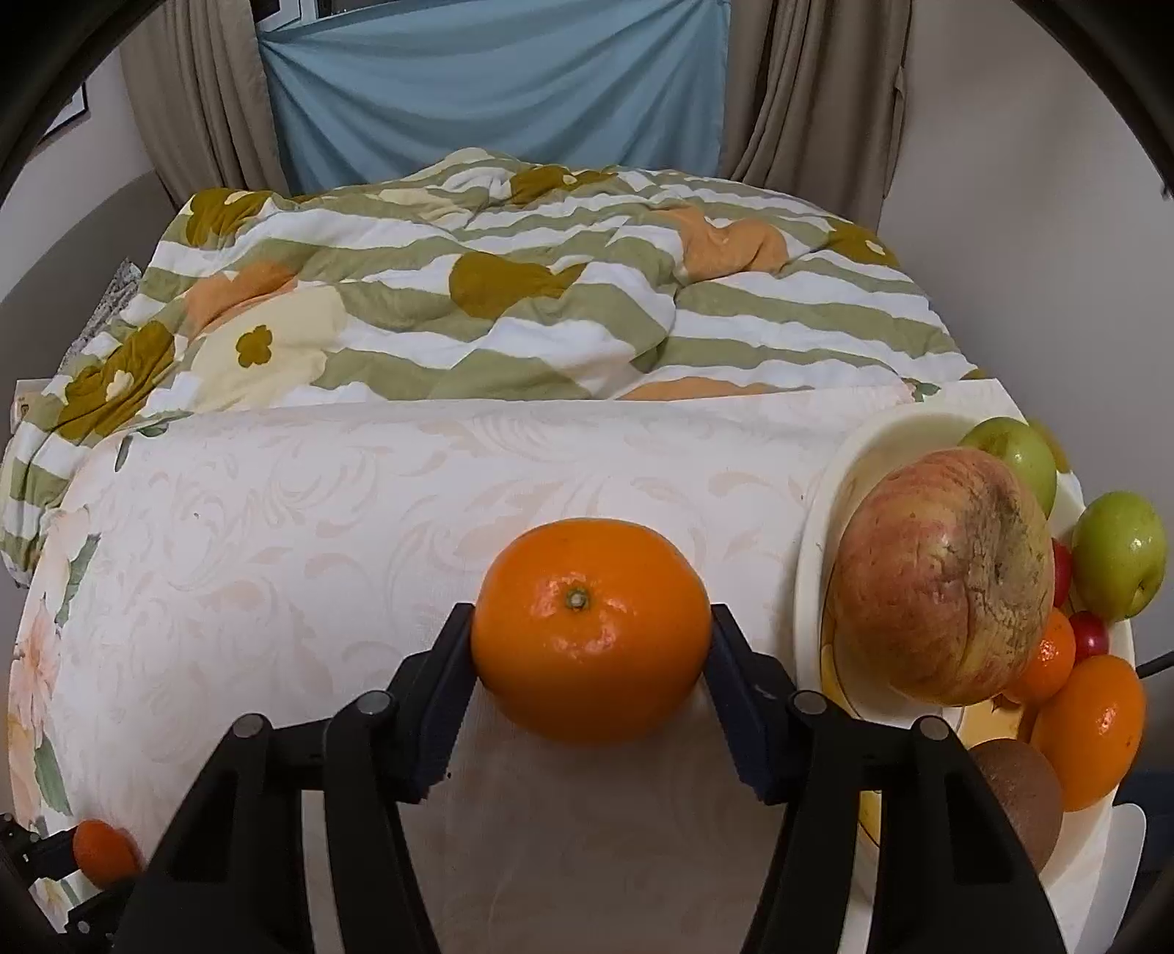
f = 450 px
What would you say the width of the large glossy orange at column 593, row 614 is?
It measures about 5.4 centimetres.
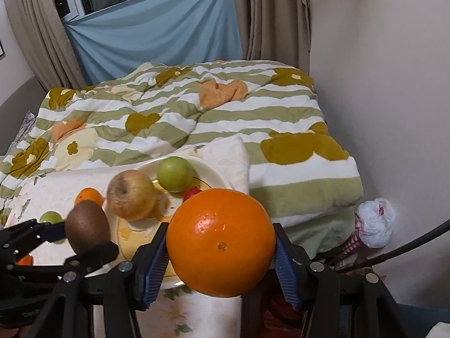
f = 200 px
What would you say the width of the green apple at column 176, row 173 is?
It measures about 5.1 centimetres.
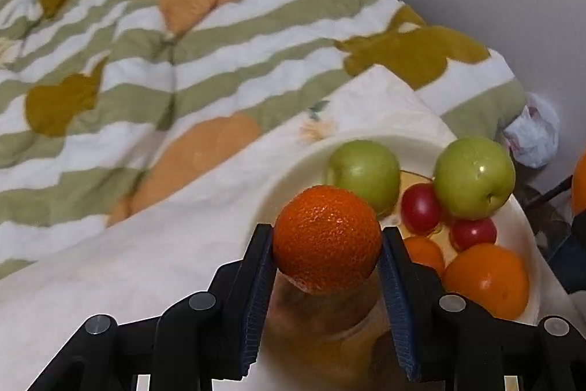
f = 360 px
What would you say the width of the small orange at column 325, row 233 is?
It measures about 3.3 centimetres.
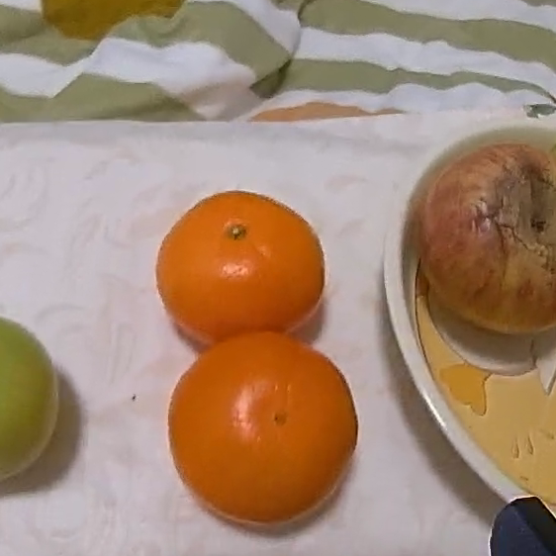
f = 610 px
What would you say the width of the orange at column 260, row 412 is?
It measures about 5.6 centimetres.
